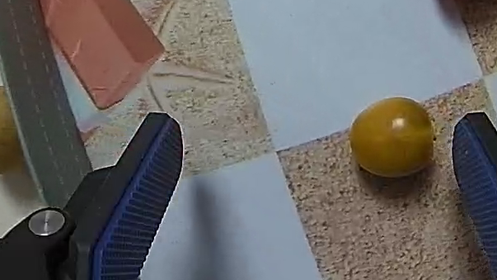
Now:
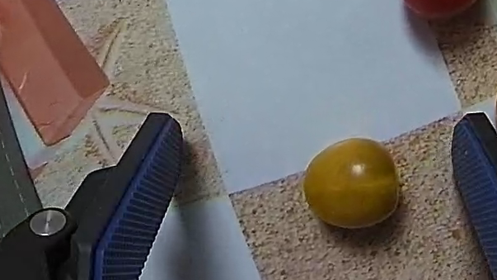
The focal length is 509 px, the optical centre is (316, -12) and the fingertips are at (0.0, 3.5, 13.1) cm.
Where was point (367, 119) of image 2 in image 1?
[401, 83]
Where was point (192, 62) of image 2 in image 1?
[245, 31]
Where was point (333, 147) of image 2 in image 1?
[378, 104]
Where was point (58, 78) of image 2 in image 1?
[113, 45]
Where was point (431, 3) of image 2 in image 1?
out of view
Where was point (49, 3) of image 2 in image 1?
out of view
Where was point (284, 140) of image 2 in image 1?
[328, 103]
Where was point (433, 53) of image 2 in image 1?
[458, 27]
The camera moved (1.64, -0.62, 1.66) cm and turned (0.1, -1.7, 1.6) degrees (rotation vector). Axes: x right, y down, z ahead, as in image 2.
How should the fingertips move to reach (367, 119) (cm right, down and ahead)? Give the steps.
Same point in image 1: (401, 83)
Lens distortion: small
Without the rotation = (401, 83) rotated by (-0.1, 1.7, -1.6) degrees = (419, 82)
Parallax in x = 419 - 367 = 52 px
Pixels from centre = 419 - 316 = 103 px
Depth = (focal length * move right - pixels from centre * move ahead) / parallax = (509 * 1.64 - 103 * 1.66) / 52 = (834.76 - 170.98) / 52 = 663.78 / 52 = 12.8 cm
Right of the camera = (x - centre x) * depth / focal length = (367 - 316) * 12.8 / 509 = 1.3 cm
Down from the camera = (y - centre y) * depth / focal length = (119 - (-12)) * 12.8 / 509 = 3.3 cm
From the fingertips = (right, down, depth) - fingertips = (1.3, 3.3, 12.8) - (0.0, 3.5, 13.1) = (1.3, -0.2, -0.3) cm
If I closed now, would that point be between the fingertips? yes
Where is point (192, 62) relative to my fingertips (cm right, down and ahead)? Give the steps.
Same point in image 1: (245, 31)
Lens distortion: small
Without the rotation = (245, 31) rotated by (-0.1, 1.7, -1.6) degrees = (262, 33)
Parallax in x = 262 - 192 = 70 px
Pixels from centre = 262 - 316 = -54 px
Depth = (focal length * move right - pixels from centre * move ahead) / parallax = (509 * 1.64 - (-54) * 1.66) / 70 = (834.76 - (-89.64)) / 70 = 924.4 / 70 = 13.2 cm
Right of the camera = (x - centre x) * depth / focal length = (192 - 316) * 13.2 / 509 = -3.2 cm
Down from the camera = (y - centre y) * depth / focal length = (62 - (-12)) * 13.2 / 509 = 1.9 cm
From the fingertips = (right, down, depth) - fingertips = (-3.2, 1.9, 13.2) - (0.0, 3.5, 13.1) = (-3.2, -1.6, 0.1) cm
If I closed now, would that point be between the fingertips? maybe
